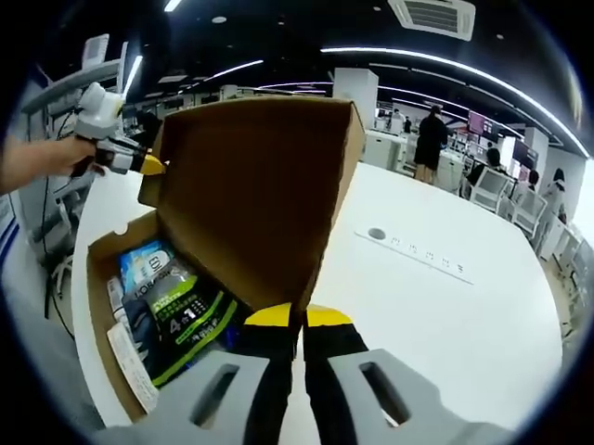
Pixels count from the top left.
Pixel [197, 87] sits 479.8 centimeters from the camera.
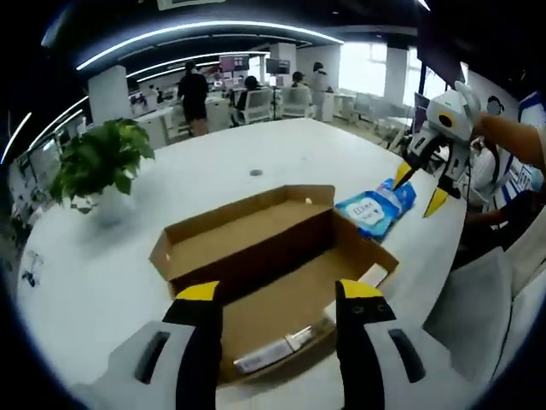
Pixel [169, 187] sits 52.0 centimeters from the camera.
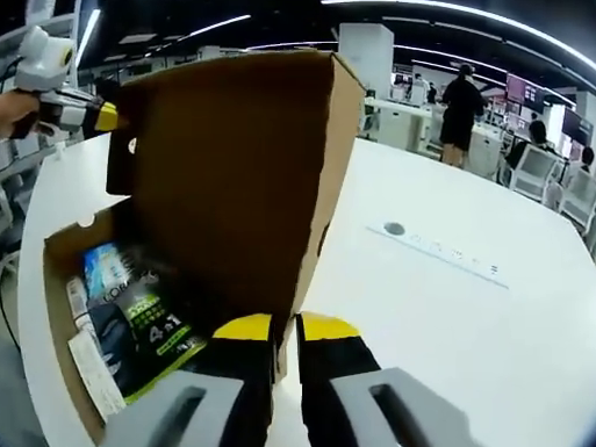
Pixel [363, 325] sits 25.8 centimeters from the camera.
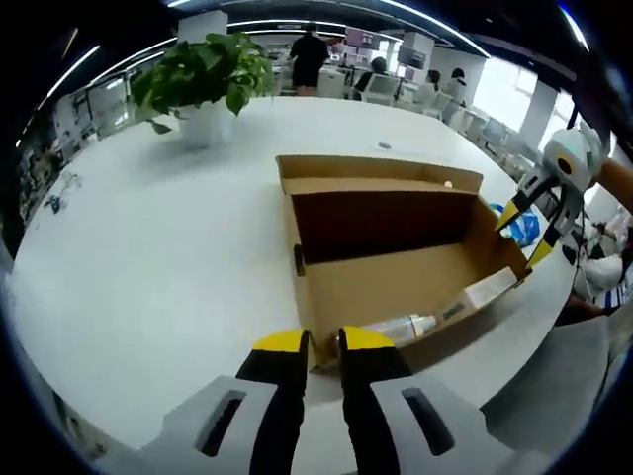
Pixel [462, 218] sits 28.9 centimeters from the camera.
